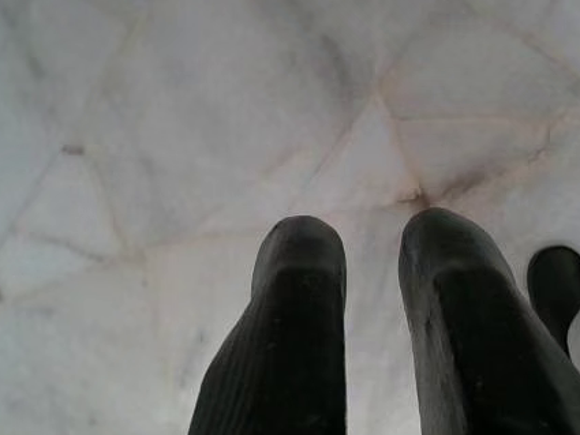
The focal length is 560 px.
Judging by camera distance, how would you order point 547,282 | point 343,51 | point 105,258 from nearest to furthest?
point 547,282, point 343,51, point 105,258

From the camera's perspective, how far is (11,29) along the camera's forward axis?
84.0 cm

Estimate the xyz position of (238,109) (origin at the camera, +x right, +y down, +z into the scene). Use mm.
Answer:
(-66, -138, 720)

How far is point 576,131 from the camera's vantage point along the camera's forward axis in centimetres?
61.0

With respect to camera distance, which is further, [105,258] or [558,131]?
[105,258]

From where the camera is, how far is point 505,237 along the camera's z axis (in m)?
0.634

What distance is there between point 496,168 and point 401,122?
0.408ft

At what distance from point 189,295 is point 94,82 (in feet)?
1.047

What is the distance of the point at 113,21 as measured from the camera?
0.773 m

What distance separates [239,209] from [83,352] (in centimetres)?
30.3

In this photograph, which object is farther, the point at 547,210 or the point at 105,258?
the point at 105,258

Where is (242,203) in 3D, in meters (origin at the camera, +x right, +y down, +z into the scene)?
(-0.061, -0.018, 0.724)

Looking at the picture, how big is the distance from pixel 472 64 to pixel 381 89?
0.112 metres

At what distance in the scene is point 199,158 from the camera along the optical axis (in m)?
0.737

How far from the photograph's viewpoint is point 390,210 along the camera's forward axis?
0.671 metres

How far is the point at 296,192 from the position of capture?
2.309 ft

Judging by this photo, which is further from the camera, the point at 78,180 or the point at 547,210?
the point at 78,180

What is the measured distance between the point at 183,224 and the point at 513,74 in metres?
0.454

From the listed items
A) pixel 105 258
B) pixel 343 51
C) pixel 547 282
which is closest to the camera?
pixel 547 282

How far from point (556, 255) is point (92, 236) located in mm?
598

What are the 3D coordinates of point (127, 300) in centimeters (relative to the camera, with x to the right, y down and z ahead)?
(-21.9, 11.3, 77.5)

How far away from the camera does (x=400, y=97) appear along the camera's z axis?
0.665 meters

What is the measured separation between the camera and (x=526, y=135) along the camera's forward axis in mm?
626
